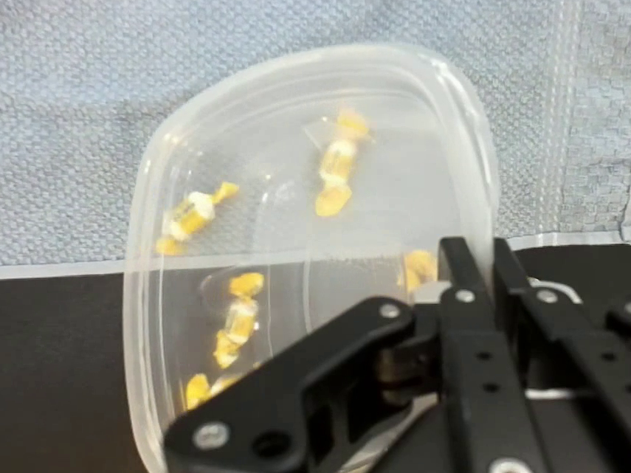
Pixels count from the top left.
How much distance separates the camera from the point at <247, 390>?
around 3.8in

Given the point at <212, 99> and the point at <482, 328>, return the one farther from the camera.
the point at <212, 99>

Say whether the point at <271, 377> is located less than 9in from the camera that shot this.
yes

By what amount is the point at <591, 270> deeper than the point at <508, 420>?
around 8.9in

